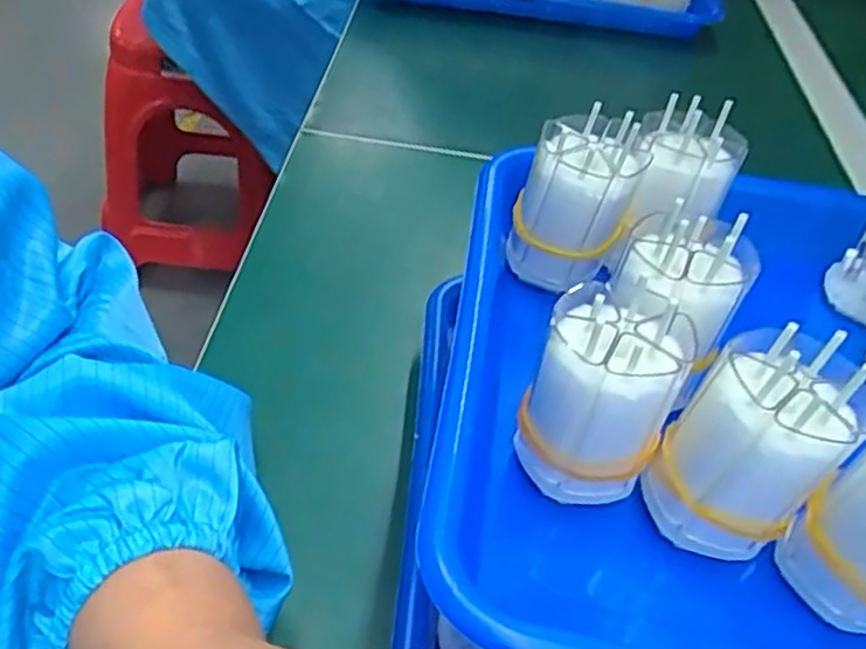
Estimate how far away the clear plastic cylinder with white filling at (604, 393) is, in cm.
23.6
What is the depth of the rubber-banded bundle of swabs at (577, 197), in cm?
31.0
